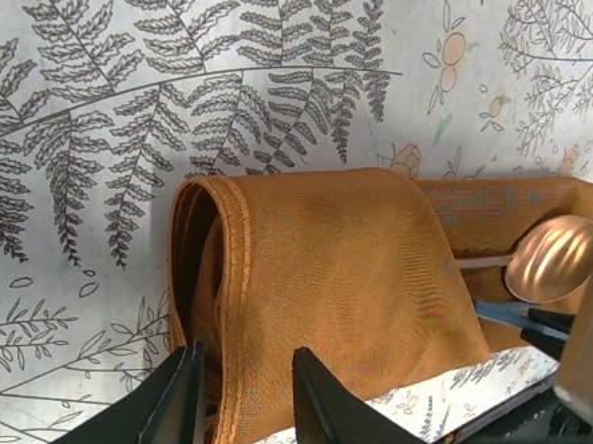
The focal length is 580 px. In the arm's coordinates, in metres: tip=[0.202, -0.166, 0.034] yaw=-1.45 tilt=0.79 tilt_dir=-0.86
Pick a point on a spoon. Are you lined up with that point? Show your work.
Spoon: at (552, 260)
Where the gripper would land, going straight down: (240, 350)
Gap right in the picture: about 0.185 m
Gap up in the picture: about -0.028 m, after correcting for the viewing angle (in raw pixels, the point is above the landing spot)
Picture right, in the arm's axes = (cos(yaw), sin(yaw)) = (cos(-1.45), sin(-1.45)) = (0.121, -0.993)
Picture up, in the arm's axes = (-sin(yaw), cos(yaw)) = (0.993, 0.121)
Move = gap right * picture right + gap up * picture up = 0.185 * (0.121, -0.993) + (-0.028) * (0.993, 0.121) = (-0.005, -0.187) m
Target = tip + move = (0.202, -0.166) + (-0.005, -0.187) = (0.197, -0.353) m
Distance to move = sqrt((-0.005)^2 + (-0.187)^2) = 0.187 m
Lined up (within 0.02 m)? 0.187 >= 0.02, so no
